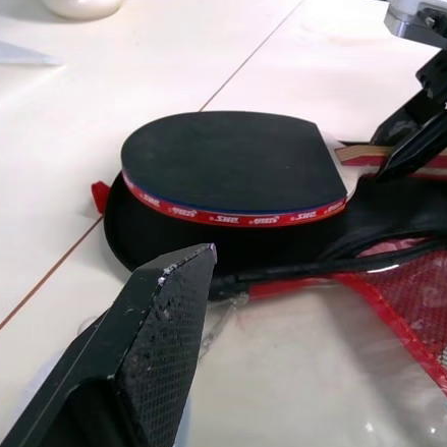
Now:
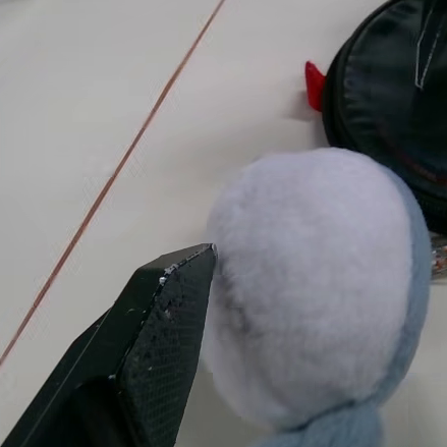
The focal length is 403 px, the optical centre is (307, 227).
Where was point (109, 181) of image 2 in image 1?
[69, 254]
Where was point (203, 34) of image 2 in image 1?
hidden
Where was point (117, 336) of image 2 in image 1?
on the gripper
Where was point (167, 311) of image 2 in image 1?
on the gripper
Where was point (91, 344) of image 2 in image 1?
on the gripper
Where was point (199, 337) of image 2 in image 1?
on the gripper
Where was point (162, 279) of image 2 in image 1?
on the gripper
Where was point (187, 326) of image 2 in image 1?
on the gripper
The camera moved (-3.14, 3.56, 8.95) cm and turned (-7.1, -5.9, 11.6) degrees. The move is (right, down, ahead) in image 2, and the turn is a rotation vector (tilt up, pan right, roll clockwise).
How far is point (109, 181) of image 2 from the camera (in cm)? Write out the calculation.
Same point in image 1: (69, 254)
Lens distortion: small
Corrected for the turn = (69, 254) rotated by (7.1, 5.9, -11.6) degrees = (128, 245)
Disparity in y = 245 − 181 = 64 px
Pixels from centre = 245 − 227 = 18 px
Depth = (focal length × move down − pixels from centre × move ahead) ÷ disparity = (403 × 3.56 − 18 × 8.95) ÷ 64 = (1434.68 − 161.1) ÷ 64 = 1273.58 ÷ 64 = 19.9 cm
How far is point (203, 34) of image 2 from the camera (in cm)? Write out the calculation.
Same point in image 1: hidden, so can't triangulate
Depth ≈ 26.4 cm
